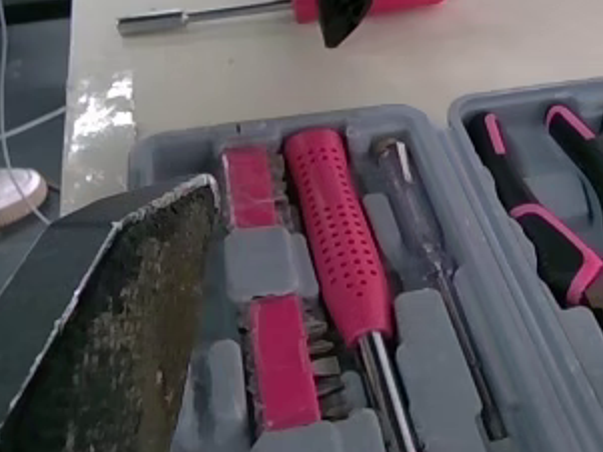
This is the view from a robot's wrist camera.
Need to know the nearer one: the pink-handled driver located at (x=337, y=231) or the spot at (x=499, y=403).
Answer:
That's the spot at (x=499, y=403).
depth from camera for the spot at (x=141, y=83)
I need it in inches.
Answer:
Depth: 14.9 in.
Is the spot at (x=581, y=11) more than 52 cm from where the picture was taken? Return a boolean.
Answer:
False
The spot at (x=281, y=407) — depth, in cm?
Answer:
Its depth is about 23.5 cm.
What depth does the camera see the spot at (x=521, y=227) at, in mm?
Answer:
I'd say 278 mm.
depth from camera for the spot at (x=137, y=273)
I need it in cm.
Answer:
Depth: 7.8 cm.
